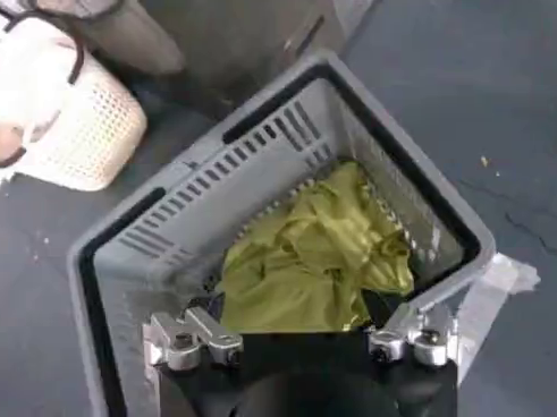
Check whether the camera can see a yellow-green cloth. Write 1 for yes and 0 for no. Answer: 1
